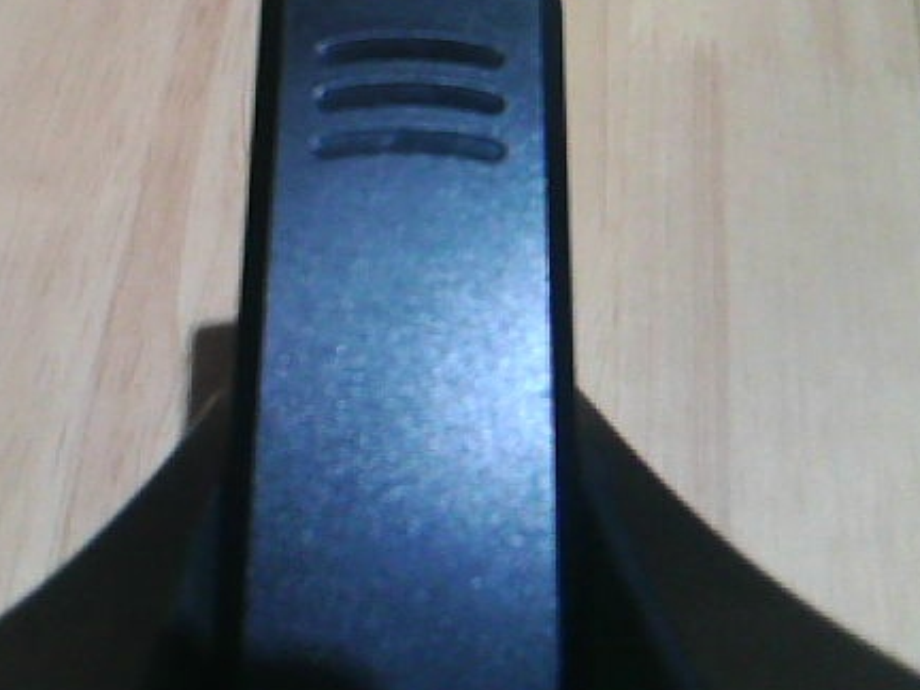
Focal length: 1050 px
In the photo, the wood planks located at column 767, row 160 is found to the right of the gripper.
